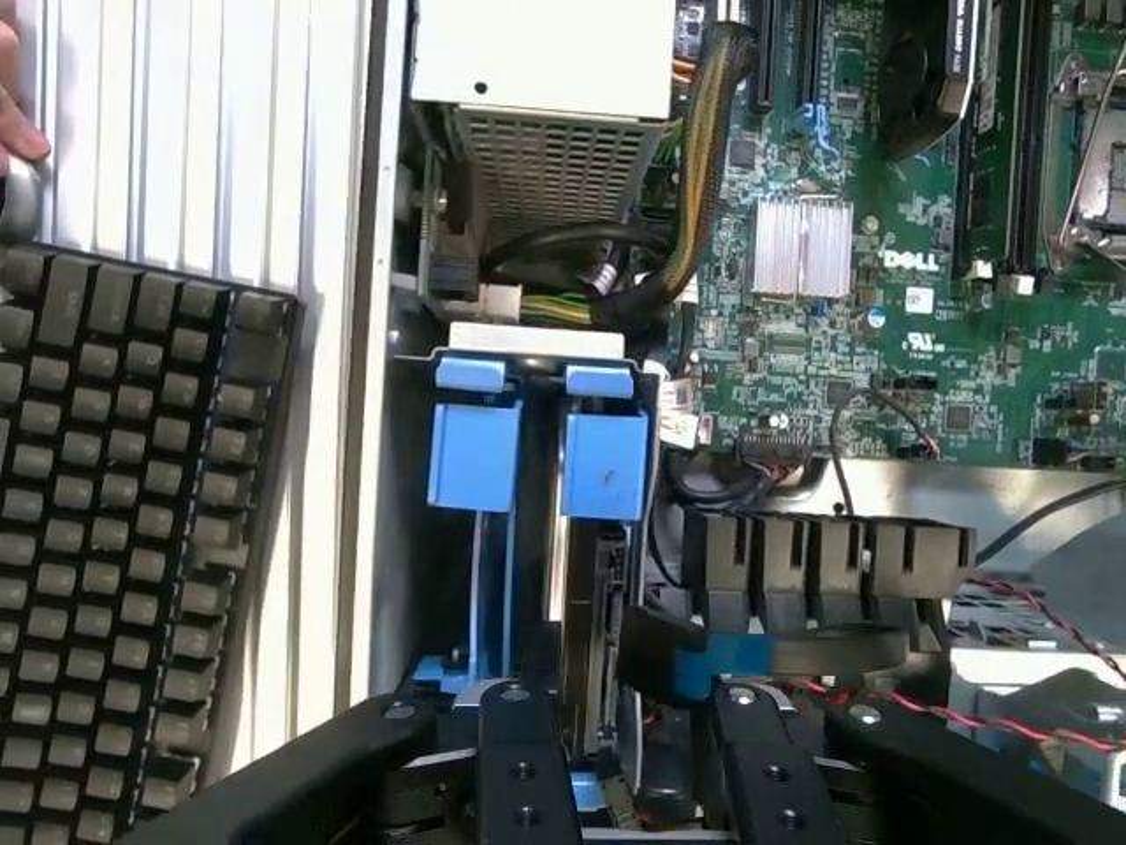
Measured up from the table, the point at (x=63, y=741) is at 0.03m.
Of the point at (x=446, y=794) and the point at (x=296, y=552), the point at (x=296, y=552) is lower.
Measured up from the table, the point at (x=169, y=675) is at 0.04m.
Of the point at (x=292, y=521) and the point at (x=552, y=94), the point at (x=292, y=521) is lower.
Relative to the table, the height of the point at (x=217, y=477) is 0.04m.
